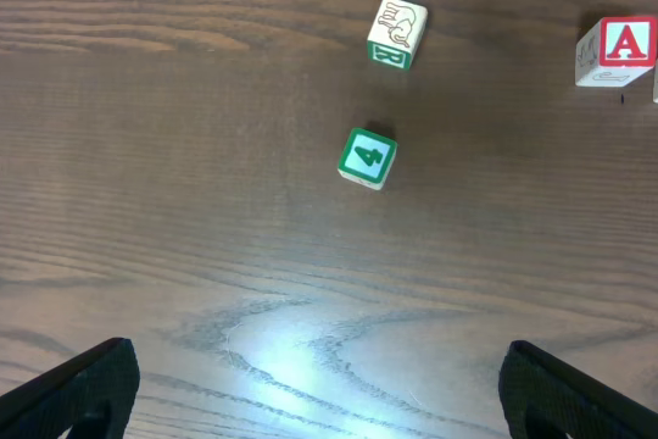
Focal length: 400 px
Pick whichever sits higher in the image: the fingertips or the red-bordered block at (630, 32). The red-bordered block at (630, 32).
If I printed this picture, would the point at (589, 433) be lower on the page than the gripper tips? Yes.
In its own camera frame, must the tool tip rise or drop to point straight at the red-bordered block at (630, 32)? Up.
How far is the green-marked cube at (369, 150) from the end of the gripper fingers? 17.5 centimetres.
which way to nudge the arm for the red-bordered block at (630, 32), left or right Right.
